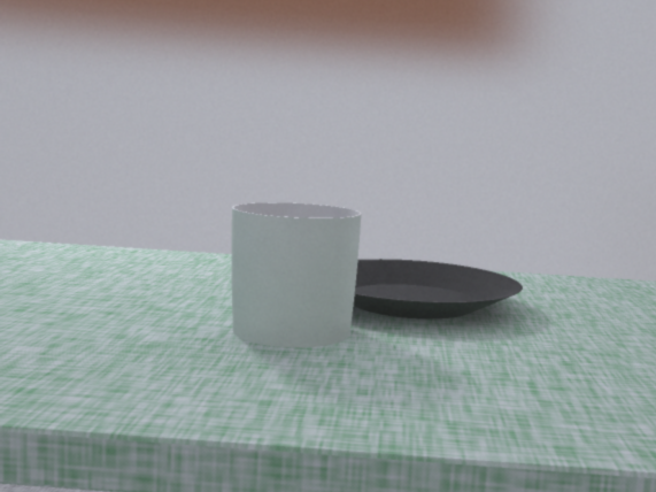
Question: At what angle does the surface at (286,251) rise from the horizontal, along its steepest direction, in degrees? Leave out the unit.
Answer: 89

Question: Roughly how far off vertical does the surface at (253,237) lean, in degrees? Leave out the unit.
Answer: 1

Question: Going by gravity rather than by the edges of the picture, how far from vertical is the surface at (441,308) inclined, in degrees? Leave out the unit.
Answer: 60

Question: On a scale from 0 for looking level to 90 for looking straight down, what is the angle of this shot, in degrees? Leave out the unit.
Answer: 9

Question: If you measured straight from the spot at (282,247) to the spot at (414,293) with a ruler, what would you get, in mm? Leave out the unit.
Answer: 221

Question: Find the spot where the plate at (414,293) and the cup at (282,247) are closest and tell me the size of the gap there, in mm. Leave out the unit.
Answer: 10

